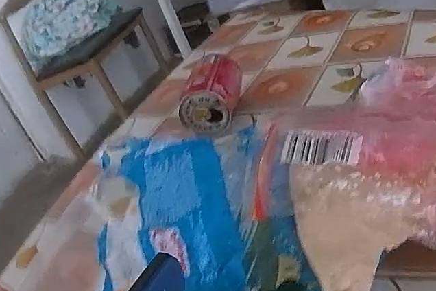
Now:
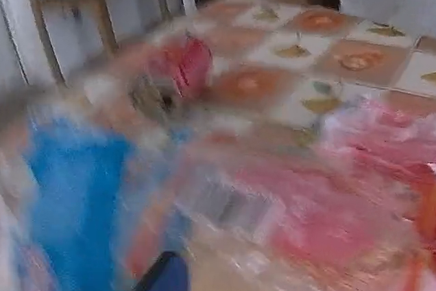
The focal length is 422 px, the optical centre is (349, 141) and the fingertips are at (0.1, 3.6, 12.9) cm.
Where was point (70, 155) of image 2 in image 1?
[160, 155]
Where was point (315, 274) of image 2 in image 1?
[402, 179]
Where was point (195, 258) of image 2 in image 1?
[308, 191]
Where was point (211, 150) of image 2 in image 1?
[281, 123]
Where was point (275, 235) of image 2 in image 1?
[364, 158]
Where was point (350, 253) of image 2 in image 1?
[423, 160]
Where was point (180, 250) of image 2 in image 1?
[292, 189]
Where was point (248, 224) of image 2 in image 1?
[340, 155]
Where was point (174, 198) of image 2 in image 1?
[269, 159]
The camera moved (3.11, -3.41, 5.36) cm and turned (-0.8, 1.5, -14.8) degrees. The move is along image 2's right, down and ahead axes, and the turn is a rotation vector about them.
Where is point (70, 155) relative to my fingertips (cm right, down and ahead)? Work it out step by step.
Match in image 1: (160, 155)
Lens distortion: too large to triangulate
Estimated depth ~ 20.3 cm
Right of the camera ~ -16.0 cm
Down from the camera ~ 0.8 cm
Offset = (right, down, depth) - fingertips = (-16.0, 0.8, 20.3) - (0.1, 3.6, 12.9) = (-16.1, -2.8, 7.4) cm
Between the fingers? no
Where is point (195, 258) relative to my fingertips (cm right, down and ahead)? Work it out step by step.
Match in image 1: (308, 191)
Lens distortion: too large to triangulate
Estimated depth ~ 16.4 cm
Right of the camera ~ -6.5 cm
Down from the camera ~ 4.9 cm
Offset = (right, down, depth) - fingertips = (-6.5, 4.9, 16.4) - (0.1, 3.6, 12.9) = (-6.6, 1.3, 3.5) cm
Between the fingers? no
